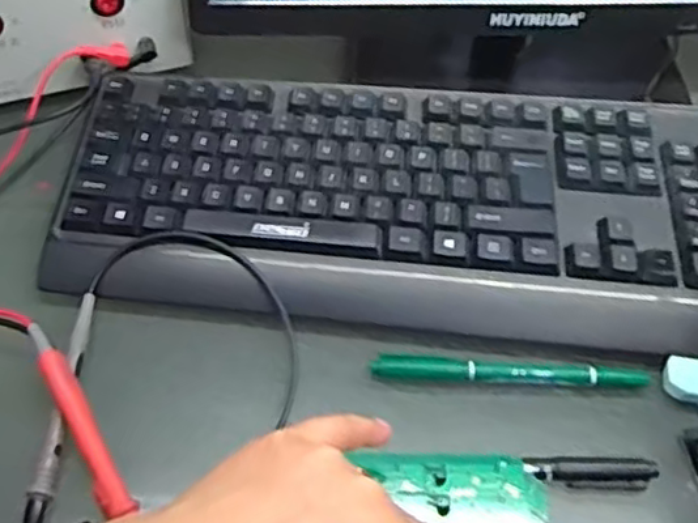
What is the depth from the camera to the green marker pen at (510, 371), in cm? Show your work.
Edges: (369, 366), (651, 378)
Actual size across the view ≈ 14.8 cm
Size in the image = √((651 - 369)² + (378 - 366)²) = 282 px
Focal length ≈ 810 px
Depth = focal length · actual size / size in the image = 810 · 14.8 / 282 = 42.5 cm
